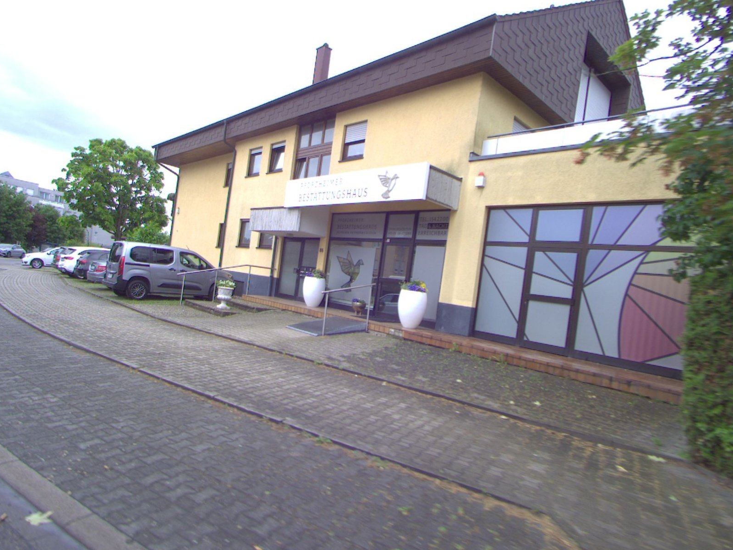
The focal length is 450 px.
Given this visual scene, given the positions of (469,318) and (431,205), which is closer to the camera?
(469,318)

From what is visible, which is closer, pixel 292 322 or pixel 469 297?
pixel 469 297

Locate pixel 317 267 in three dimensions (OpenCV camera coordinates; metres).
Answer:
(-1.59, -0.21, 14.42)

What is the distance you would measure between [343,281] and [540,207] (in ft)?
20.5

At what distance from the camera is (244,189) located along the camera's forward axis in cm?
1841

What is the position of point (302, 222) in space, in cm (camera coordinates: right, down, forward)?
(-195, -151, 1367)

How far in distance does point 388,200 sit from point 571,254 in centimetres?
399

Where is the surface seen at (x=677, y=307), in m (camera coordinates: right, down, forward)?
(5.17, 0.53, 7.81)

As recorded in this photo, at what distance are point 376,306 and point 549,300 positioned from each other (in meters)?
4.76

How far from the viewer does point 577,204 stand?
9.07 m

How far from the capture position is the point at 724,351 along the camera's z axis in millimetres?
4278

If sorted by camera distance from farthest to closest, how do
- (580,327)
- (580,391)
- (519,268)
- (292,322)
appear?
(292,322) > (519,268) > (580,327) > (580,391)

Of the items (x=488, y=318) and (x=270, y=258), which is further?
(x=270, y=258)

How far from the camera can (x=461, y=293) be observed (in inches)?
418

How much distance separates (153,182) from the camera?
36.4 metres

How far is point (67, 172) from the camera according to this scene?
33.3 m

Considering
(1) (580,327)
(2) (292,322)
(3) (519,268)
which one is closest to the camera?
(1) (580,327)

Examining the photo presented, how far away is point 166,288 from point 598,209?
12.6 meters

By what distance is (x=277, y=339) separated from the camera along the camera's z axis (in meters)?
9.31

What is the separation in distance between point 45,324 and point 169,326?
2.36m

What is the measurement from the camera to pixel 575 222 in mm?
9140

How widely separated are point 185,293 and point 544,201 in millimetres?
11594

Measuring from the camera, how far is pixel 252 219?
597 inches
